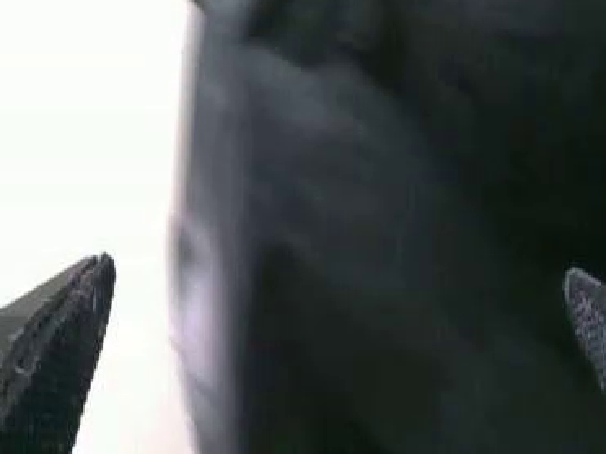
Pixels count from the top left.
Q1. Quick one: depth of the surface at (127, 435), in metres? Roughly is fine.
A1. 0.46 m

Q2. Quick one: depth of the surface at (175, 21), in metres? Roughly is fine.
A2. 0.37 m

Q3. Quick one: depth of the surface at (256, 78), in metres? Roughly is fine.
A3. 0.29 m

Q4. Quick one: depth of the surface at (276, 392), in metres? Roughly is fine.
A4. 0.29 m

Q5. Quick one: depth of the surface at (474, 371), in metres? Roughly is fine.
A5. 0.25 m

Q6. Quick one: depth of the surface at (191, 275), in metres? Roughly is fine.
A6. 0.31 m

